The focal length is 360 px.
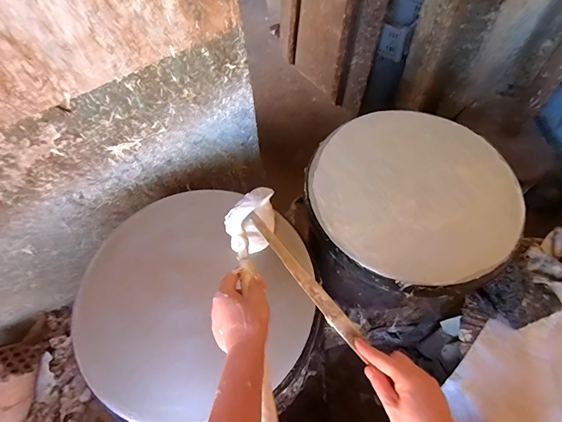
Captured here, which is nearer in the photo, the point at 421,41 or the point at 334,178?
the point at 334,178

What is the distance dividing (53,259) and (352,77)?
4.990 feet

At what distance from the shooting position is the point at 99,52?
0.55 m

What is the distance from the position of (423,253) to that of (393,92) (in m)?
1.42

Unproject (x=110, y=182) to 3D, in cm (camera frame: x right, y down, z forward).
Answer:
(-34.6, -5.7, 74.2)

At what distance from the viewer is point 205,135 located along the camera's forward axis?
31.30 inches

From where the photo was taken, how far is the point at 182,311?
0.59 meters

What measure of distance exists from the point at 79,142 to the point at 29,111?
96 mm

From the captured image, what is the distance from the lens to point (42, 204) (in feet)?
2.25

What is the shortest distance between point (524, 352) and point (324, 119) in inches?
60.36

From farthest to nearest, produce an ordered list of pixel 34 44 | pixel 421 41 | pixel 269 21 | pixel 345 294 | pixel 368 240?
pixel 269 21 → pixel 421 41 → pixel 345 294 → pixel 368 240 → pixel 34 44

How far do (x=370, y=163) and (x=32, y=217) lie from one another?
2.163 feet

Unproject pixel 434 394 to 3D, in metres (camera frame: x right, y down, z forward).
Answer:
(0.179, 0.214, 0.425)

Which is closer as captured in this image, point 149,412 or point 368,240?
point 149,412

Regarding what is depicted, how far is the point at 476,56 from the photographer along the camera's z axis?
1387 millimetres

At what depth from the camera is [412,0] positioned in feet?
5.58

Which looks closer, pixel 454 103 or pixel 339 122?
pixel 454 103

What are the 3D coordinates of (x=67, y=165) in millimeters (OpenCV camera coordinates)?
(-385, -82, 657)

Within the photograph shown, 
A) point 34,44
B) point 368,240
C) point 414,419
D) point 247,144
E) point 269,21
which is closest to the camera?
point 414,419

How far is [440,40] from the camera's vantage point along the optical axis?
53.30 inches

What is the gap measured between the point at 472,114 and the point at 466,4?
1.851 ft

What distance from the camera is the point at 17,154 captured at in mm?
589

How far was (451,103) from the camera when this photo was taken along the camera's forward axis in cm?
162.1
